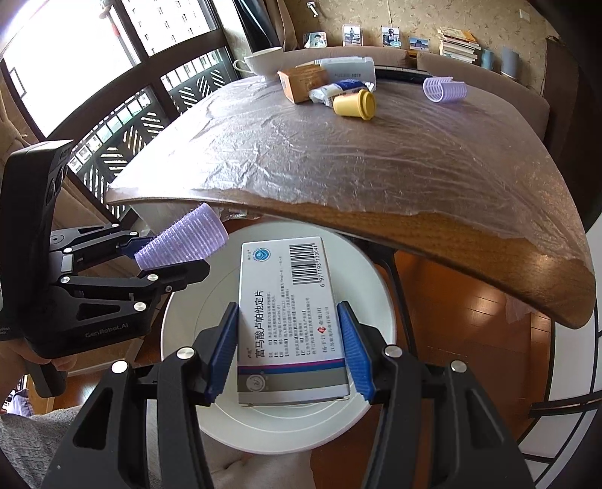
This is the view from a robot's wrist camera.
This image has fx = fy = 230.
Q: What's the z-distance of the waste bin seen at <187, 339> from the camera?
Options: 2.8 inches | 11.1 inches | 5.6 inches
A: 11.1 inches
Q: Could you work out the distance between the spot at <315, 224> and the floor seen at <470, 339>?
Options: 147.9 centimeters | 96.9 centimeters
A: 96.9 centimeters
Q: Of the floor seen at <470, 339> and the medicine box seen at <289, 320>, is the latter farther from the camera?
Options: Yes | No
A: No
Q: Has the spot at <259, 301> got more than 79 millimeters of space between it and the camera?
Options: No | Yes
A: Yes
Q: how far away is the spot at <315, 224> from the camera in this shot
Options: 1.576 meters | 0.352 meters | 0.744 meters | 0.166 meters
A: 0.166 meters
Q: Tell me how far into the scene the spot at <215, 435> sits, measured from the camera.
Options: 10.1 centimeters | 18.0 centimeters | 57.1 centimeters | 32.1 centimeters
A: 18.0 centimeters
